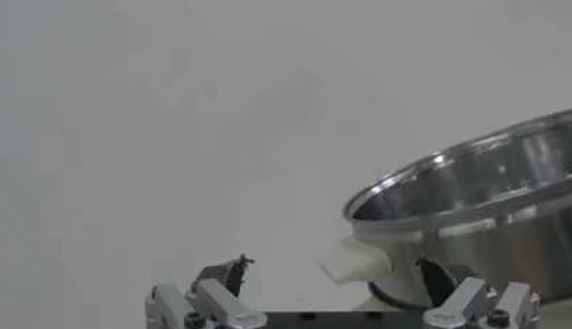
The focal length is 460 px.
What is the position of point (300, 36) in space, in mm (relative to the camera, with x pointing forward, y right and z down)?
(683, 23, -190)

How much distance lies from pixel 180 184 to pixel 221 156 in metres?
0.071

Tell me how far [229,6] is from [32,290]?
49.5 centimetres

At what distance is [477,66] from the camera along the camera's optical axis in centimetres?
72.0

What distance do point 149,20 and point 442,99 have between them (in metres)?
0.457

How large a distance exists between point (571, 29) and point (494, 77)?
0.164 metres

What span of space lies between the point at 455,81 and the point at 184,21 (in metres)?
0.424

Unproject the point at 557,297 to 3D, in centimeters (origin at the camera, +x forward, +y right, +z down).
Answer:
(28.1, 17.2, 8.4)

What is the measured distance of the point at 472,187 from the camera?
1.716 feet

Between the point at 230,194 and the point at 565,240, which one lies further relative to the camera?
the point at 230,194

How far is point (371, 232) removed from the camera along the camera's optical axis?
0.359 metres

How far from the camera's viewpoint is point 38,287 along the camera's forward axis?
2.201 feet

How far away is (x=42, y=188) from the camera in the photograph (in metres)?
0.660

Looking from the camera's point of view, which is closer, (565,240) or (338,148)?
(565,240)

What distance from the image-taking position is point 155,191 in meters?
0.678

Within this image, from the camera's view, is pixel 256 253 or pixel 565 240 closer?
pixel 565 240

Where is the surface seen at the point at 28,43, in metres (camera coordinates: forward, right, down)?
(0.641, -0.352, -0.165)

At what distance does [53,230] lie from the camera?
66.6 centimetres

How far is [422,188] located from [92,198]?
45.8 centimetres

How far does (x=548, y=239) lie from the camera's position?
0.277 m

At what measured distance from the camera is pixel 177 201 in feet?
2.241
